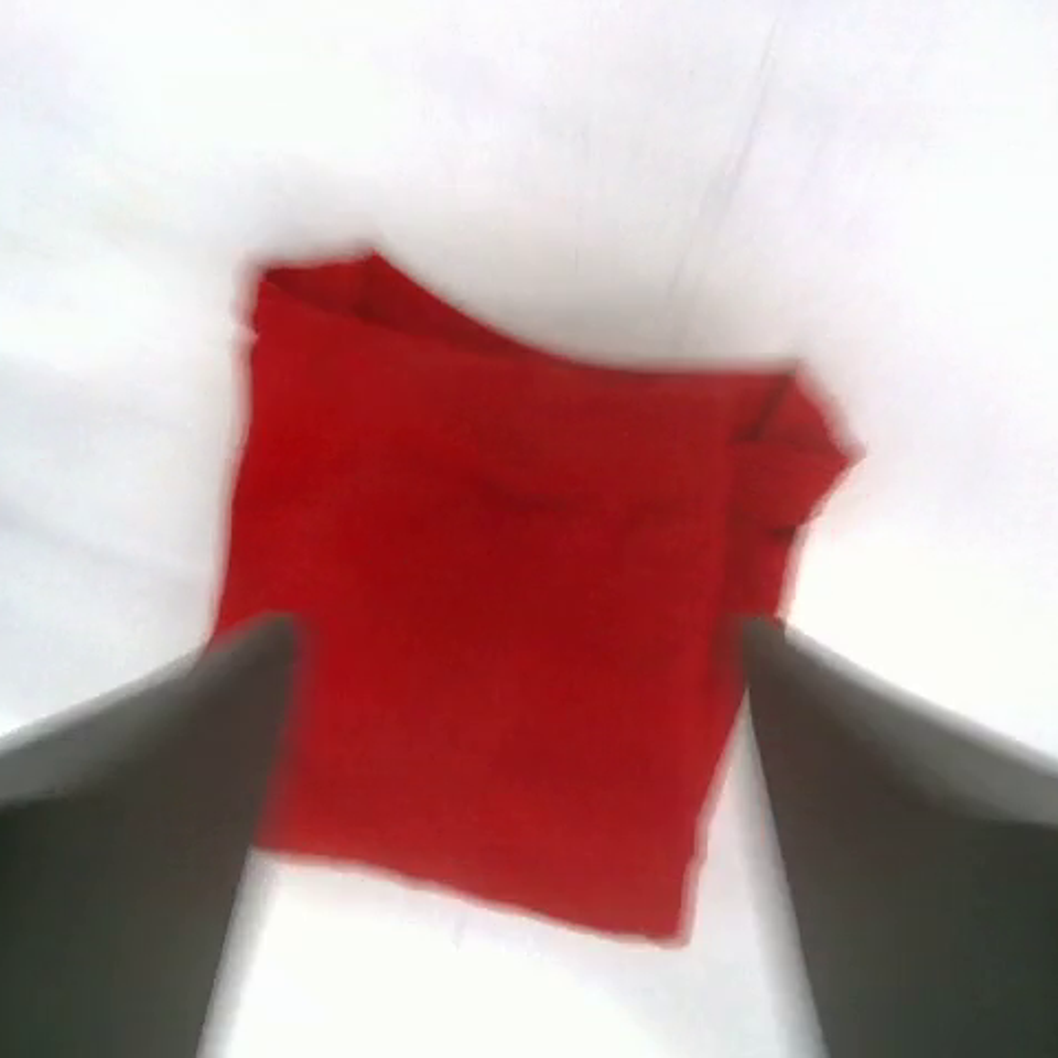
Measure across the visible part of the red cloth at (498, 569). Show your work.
True size ≈ 18.9 cm
Edges: (412, 876), (557, 360)
Size in pixels = √((557 − 412)² + (876 − 360)²) = 536 px
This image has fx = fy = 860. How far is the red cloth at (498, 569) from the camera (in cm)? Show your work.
Depth = focal length × true size ÷ size in pixels = 860 × 18.9 ÷ 536 = 30.3 cm
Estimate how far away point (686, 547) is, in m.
0.29
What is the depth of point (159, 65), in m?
0.32
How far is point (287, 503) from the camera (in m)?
0.30
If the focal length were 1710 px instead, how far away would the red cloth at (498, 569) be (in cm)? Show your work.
Depth = focal length × true size ÷ size in pixels = 1710 × 18.9 ÷ 536 = 60.3 cm
